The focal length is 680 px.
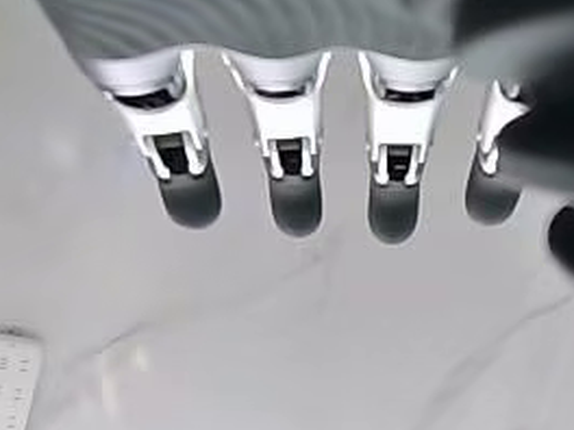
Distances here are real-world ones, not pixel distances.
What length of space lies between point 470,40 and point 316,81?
7.2 cm

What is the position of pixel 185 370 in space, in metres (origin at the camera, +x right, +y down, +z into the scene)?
(-0.143, 0.221, 0.967)

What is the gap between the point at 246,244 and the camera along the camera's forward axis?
0.954 metres

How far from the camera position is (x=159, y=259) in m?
0.925

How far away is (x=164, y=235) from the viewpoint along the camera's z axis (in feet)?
3.019

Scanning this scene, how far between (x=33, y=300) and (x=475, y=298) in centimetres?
65.0

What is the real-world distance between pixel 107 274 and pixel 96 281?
0.050ft

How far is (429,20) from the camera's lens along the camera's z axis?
0.214 feet

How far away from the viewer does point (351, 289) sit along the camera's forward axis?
101.7 centimetres

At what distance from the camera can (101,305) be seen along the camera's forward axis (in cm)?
91.6

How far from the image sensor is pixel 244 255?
95.6 centimetres

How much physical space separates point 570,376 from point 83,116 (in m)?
0.929

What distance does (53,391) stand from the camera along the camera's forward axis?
0.920 meters

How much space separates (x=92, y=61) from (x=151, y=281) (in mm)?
837

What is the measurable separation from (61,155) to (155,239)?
144mm

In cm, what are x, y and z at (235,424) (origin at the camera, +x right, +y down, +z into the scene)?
(-8.0, 31.7, 101.0)

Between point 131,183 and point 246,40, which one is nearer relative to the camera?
point 246,40

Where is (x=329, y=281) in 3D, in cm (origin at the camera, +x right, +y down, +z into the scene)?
(6.1, 9.9, 100.1)

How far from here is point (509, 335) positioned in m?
1.128
